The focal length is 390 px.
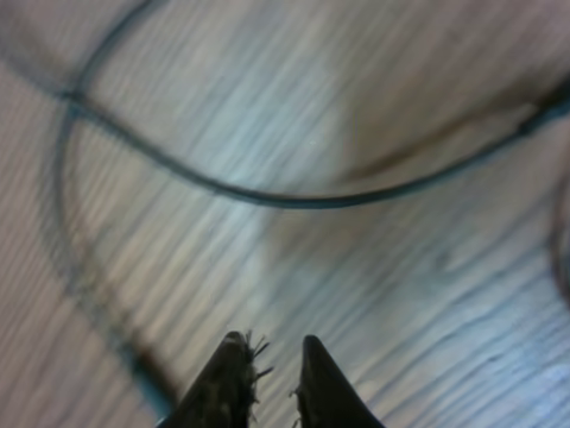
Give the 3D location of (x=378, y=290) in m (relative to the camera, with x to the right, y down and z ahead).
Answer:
(0.038, 0.031, 0.156)

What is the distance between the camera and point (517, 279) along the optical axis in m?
0.15

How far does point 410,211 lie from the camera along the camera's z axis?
5.78 inches

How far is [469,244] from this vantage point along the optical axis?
0.482 ft

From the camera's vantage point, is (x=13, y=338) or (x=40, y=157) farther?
(x=13, y=338)

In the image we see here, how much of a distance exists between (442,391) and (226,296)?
0.10 m

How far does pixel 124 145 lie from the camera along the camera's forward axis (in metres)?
0.15

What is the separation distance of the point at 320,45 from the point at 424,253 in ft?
0.29

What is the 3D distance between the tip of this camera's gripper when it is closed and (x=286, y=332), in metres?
0.07

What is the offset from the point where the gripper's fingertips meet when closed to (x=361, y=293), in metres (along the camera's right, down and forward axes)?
(0.032, -0.002, 0.062)

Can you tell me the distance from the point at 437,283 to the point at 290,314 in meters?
0.06

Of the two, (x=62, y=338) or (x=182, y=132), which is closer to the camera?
(x=182, y=132)

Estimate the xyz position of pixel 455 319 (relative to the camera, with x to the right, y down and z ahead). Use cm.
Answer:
(6.8, 4.2, 15.4)

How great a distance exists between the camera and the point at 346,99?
0.461 feet

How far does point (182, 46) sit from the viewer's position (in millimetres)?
144

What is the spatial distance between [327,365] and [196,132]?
0.349 feet

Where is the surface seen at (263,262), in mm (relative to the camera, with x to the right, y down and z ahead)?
(-9, 20, 160)

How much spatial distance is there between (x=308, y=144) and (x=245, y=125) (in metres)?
0.03

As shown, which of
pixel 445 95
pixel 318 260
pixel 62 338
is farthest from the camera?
pixel 62 338

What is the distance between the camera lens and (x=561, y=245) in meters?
0.14

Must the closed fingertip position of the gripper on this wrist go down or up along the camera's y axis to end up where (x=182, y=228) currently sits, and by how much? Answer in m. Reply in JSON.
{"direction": "up", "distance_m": 0.028}

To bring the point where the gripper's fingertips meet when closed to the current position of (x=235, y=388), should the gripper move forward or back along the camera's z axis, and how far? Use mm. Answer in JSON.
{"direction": "back", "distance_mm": 27}

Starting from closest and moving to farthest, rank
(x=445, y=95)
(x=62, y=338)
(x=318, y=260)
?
(x=445, y=95) → (x=318, y=260) → (x=62, y=338)

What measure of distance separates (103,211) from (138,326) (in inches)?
2.16

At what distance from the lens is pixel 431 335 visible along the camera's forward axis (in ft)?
0.52

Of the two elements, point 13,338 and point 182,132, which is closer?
point 182,132

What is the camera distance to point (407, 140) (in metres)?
0.14
